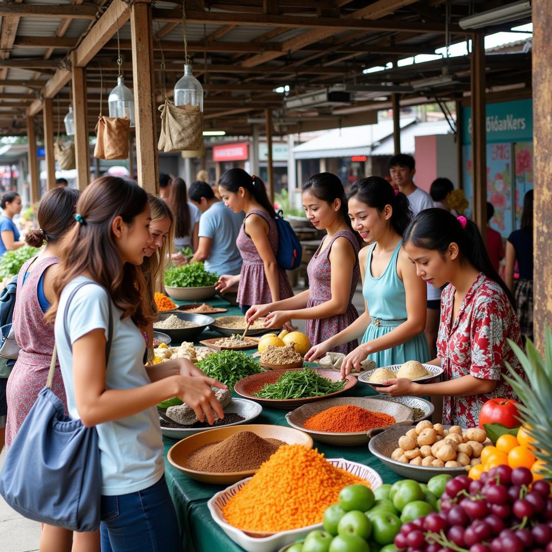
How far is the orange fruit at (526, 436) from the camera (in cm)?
170.0
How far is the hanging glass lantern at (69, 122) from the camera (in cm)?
826.6
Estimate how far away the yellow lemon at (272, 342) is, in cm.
350.6
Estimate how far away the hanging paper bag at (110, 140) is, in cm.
523.8
